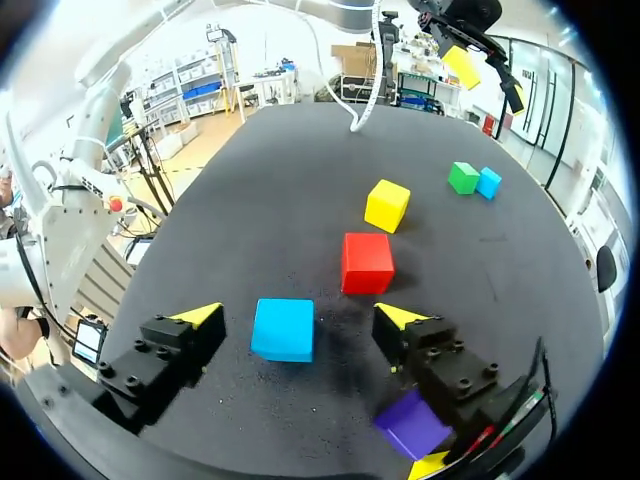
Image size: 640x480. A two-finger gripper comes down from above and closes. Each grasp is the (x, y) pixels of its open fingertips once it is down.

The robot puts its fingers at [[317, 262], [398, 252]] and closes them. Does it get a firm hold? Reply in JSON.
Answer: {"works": true}

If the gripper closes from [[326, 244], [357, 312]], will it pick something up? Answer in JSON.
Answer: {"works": true}

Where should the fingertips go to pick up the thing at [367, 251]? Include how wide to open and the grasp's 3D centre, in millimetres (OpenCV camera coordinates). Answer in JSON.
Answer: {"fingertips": [[326, 270], [397, 270]], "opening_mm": 51, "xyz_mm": [40, 27, 143]}

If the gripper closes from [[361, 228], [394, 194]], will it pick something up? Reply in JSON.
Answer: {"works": true}

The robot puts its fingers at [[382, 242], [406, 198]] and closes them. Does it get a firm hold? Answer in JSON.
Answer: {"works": true}

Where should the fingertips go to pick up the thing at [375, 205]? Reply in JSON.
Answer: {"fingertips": [[360, 201], [411, 224]]}

